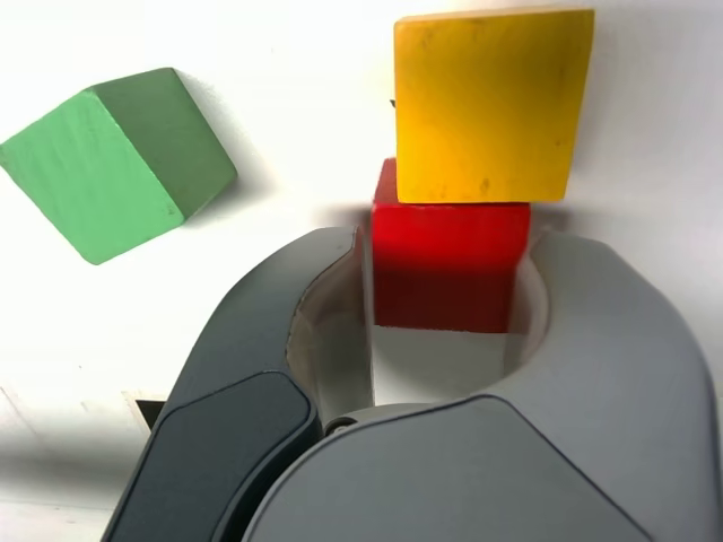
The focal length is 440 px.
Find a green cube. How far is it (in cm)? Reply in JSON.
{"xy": [112, 164], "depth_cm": 11.4}
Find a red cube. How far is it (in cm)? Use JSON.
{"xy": [450, 265], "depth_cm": 11.3}
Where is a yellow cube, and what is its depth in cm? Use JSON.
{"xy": [491, 107], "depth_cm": 9.6}
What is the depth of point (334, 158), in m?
0.148
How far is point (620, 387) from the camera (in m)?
0.062
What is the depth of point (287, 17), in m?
0.127
